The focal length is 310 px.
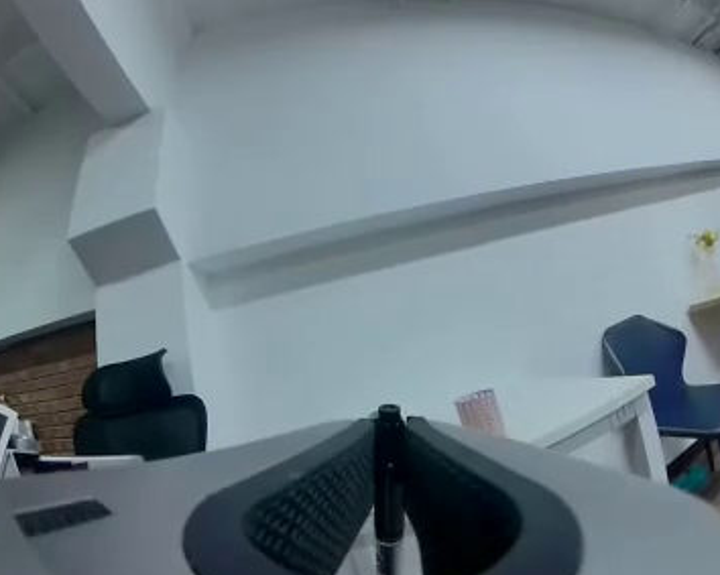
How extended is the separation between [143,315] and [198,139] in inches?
31.90

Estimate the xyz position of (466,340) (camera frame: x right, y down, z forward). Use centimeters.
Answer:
(40.9, 20.9, 113.2)

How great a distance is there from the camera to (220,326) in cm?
117.1

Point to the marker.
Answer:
(387,545)

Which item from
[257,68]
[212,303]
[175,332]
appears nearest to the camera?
[175,332]

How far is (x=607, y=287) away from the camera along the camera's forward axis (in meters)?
1.17

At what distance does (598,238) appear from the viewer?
1.24 metres

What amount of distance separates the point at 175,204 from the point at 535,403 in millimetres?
1371

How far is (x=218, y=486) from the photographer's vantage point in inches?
2.52

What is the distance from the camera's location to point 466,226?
127.0 cm

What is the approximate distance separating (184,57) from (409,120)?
1.43 meters

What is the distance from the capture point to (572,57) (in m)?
1.45

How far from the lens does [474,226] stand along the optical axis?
1270 mm

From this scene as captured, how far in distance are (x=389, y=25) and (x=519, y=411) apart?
2103 mm

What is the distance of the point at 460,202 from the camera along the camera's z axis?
1.17 m

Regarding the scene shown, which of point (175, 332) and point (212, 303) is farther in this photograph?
point (212, 303)

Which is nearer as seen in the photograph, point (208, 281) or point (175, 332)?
point (175, 332)

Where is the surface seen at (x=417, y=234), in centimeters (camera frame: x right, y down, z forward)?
(24.3, -22.4, 126.3)
